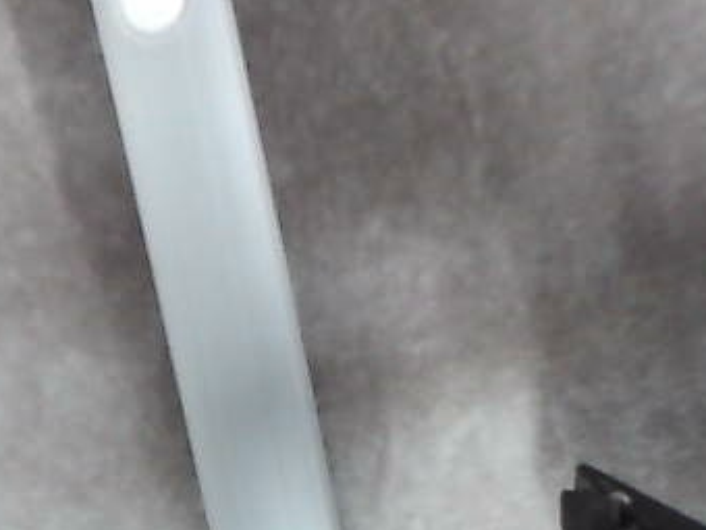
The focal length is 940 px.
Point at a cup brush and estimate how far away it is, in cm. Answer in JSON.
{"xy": [221, 331], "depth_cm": 13.3}
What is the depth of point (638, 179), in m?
0.147
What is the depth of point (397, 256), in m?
0.147
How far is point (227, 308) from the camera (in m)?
0.132
